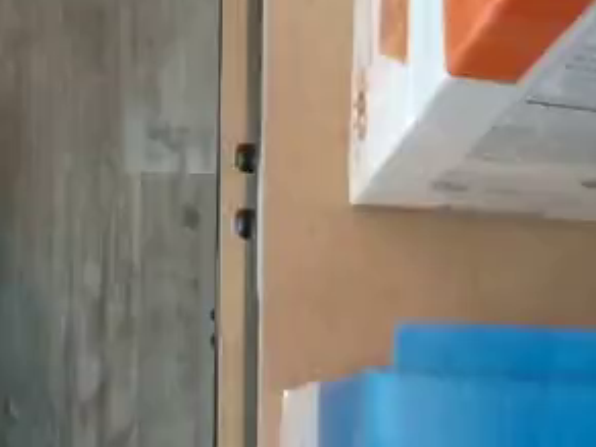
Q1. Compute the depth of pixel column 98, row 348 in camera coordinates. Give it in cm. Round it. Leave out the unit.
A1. 102

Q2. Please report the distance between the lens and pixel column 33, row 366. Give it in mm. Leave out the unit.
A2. 1015

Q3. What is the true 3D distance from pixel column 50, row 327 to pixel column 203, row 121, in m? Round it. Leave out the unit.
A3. 0.22

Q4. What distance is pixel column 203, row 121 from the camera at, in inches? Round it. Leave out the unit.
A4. 42

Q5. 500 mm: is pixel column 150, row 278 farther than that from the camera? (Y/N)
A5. Y

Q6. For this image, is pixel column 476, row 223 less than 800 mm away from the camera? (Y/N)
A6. Y

